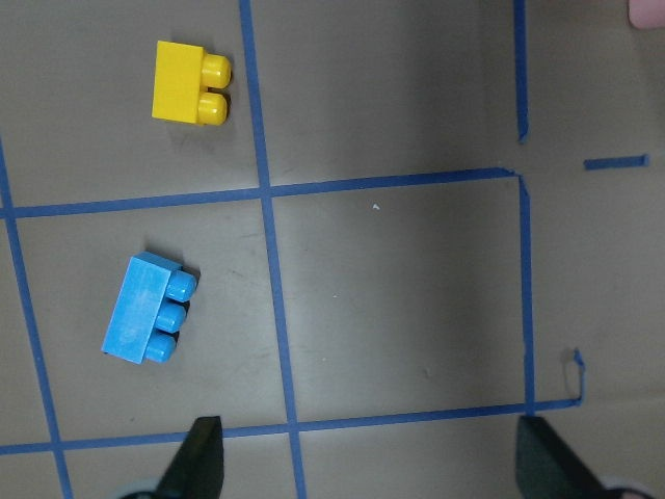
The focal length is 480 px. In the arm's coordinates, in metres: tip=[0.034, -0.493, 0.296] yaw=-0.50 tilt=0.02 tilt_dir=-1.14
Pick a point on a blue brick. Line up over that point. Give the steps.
Blue brick: at (149, 312)
Going straight down, the gripper lands at: (345, 272)
Error right in the picture ~ -0.178 m
Error up in the picture ~ -0.027 m
Picture right, in the arm's axes = (cos(yaw), sin(yaw)) = (cos(-0.50), sin(-0.50)) = (0.878, -0.479)
Picture up, in the arm's axes = (-sin(yaw), cos(yaw)) = (0.479, 0.878)
Move = error right * picture right + error up * picture up = -0.178 * (0.878, -0.479) + (-0.027) * (0.479, 0.878) = (-0.169, 0.062) m
Target = tip + move = (0.034, -0.493) + (-0.169, 0.062) = (-0.135, -0.431) m
Length of the move = sqrt((-0.169)**2 + 0.062**2) = 0.180 m
Lined up before moving (within 0.02 m)? 0.180 >= 0.02, so no
